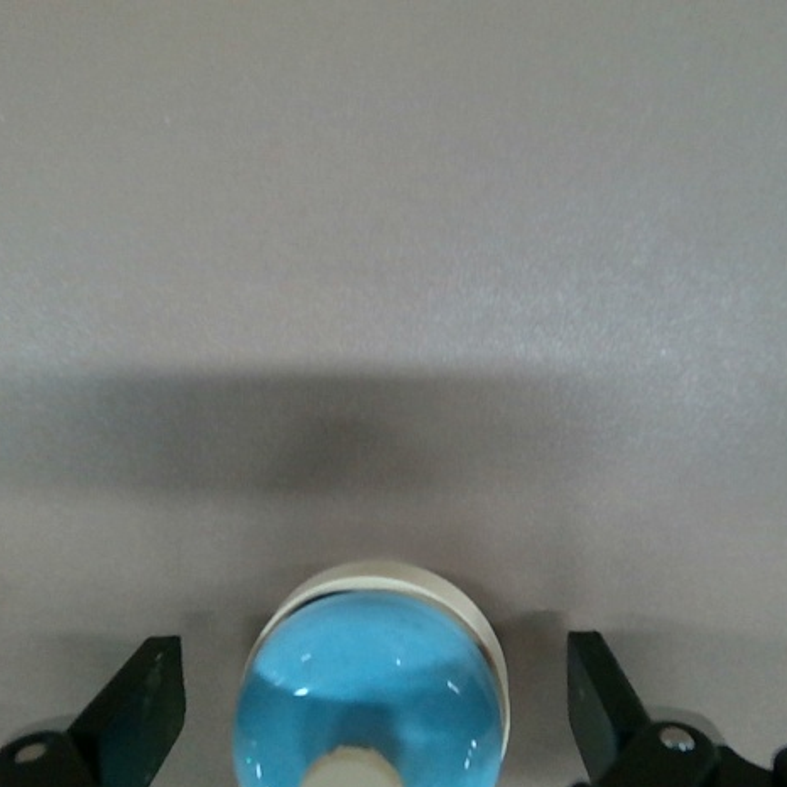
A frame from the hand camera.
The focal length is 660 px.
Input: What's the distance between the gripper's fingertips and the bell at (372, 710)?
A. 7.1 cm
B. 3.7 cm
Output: B
